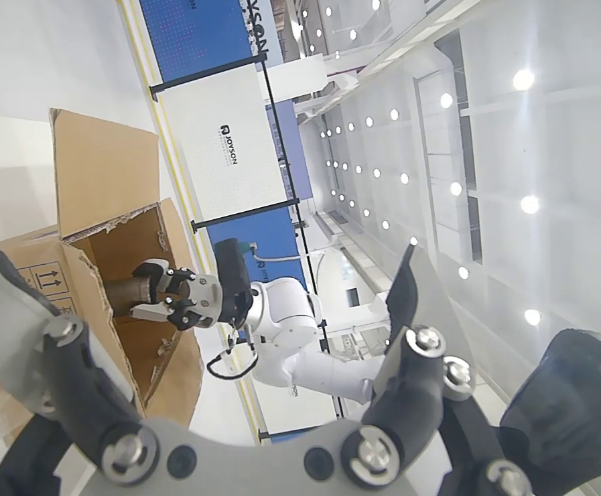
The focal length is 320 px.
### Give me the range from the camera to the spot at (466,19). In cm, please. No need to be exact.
451 centimetres

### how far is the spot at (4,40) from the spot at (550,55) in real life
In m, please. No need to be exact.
4.98 metres

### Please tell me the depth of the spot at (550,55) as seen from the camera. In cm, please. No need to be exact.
372 centimetres

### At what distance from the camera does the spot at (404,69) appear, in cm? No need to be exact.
584 centimetres

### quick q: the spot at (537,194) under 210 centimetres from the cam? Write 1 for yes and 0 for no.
0

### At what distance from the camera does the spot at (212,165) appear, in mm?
3144 millimetres

